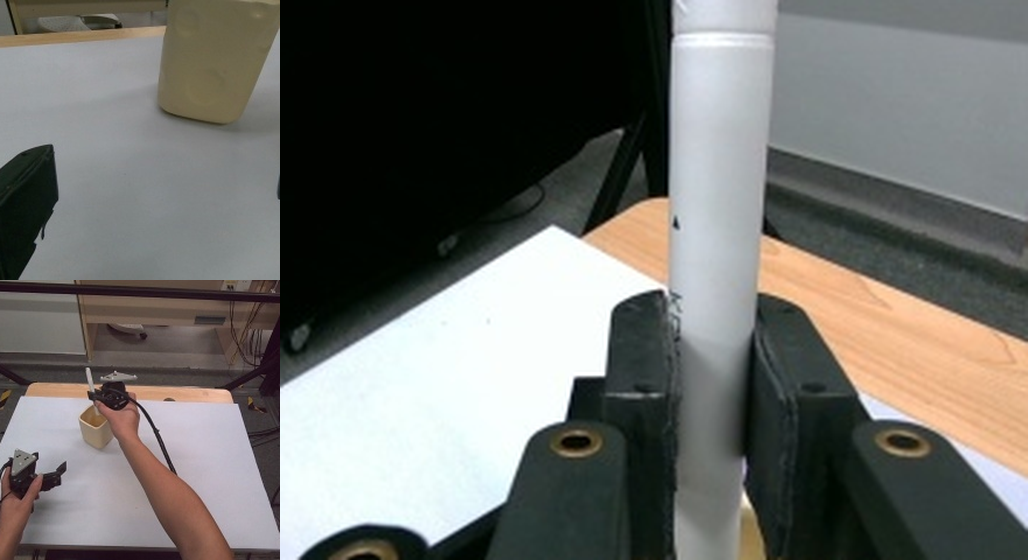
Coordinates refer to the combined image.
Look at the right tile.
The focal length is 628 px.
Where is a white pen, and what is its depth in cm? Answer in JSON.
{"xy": [718, 248], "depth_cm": 8.4}
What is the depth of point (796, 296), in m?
0.383
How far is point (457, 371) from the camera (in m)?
0.349
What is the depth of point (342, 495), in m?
0.295
